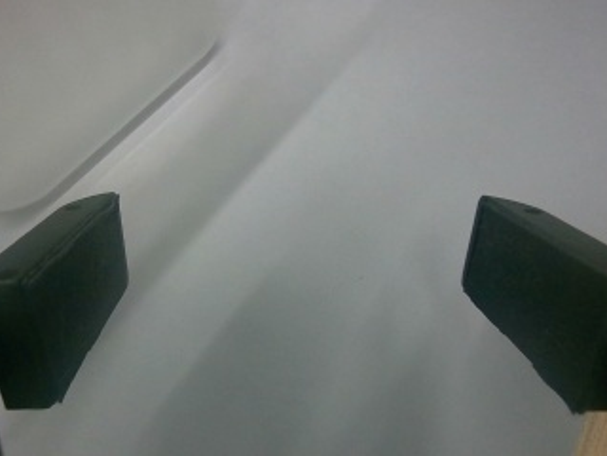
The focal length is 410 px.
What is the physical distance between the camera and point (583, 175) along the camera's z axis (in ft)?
0.49

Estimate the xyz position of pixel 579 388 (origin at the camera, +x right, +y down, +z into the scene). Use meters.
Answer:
(0.046, 0.027, 0.073)

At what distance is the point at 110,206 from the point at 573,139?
16.1 centimetres

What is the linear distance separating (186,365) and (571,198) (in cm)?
13.6

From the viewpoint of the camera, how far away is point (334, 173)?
15.4 centimetres

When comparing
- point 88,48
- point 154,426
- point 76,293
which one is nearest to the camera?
point 76,293

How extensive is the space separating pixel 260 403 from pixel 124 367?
0.139ft

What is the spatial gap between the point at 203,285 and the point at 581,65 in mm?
178

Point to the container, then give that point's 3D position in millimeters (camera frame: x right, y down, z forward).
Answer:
(8,105), at (-89, -37, 117)

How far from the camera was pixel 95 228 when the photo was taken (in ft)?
0.27

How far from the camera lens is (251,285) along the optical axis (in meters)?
0.13

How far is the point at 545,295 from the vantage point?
80mm

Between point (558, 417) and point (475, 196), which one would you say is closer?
point (558, 417)

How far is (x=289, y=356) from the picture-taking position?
0.391 feet

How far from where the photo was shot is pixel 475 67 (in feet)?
0.60

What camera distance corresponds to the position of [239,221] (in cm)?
14.4

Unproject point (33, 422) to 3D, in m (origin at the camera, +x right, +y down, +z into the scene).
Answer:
(-0.077, 0.055, 0.110)

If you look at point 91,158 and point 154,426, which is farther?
point 91,158
